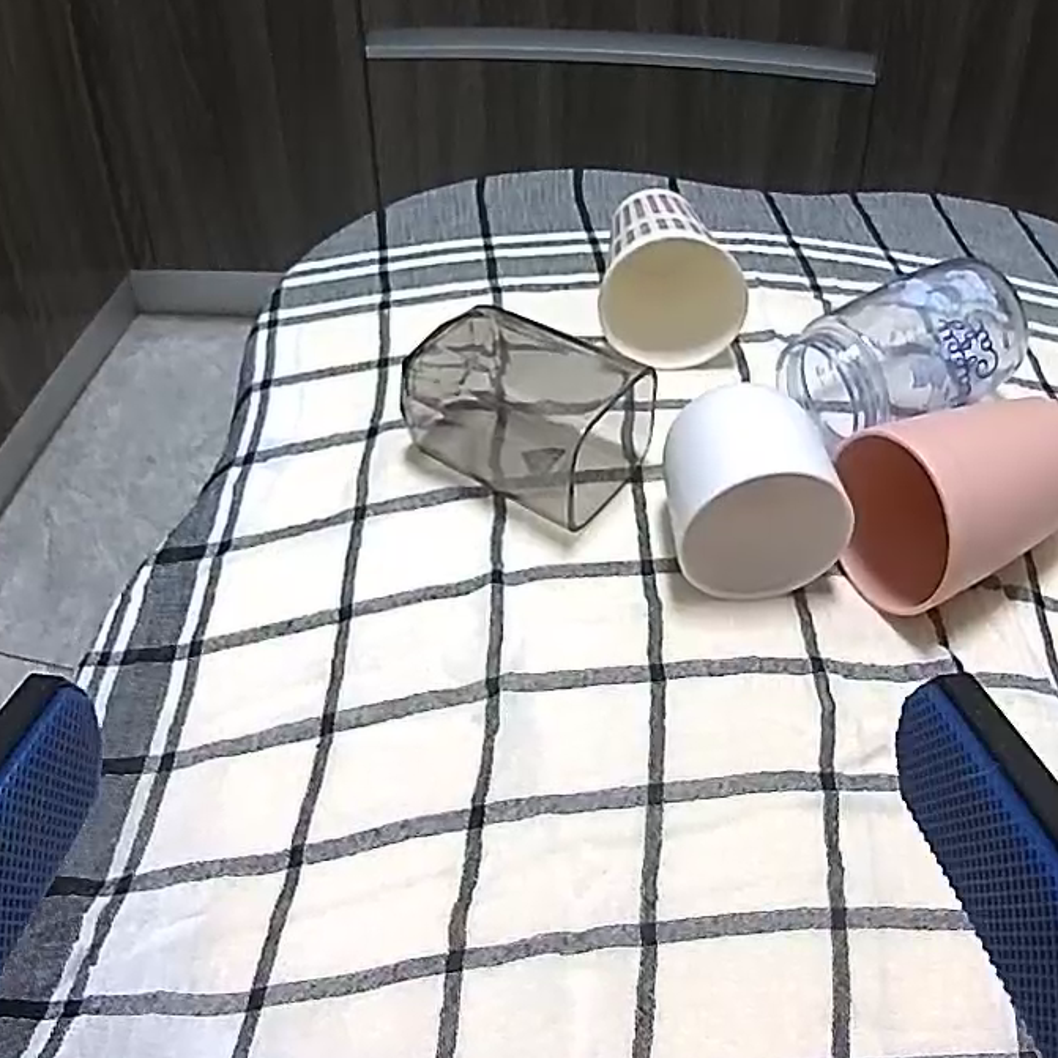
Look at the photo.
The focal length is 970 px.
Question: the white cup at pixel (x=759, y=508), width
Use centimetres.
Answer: 6.4cm

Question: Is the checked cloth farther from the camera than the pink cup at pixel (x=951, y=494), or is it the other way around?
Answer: The pink cup

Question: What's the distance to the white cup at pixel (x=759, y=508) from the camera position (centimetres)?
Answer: 34.4cm

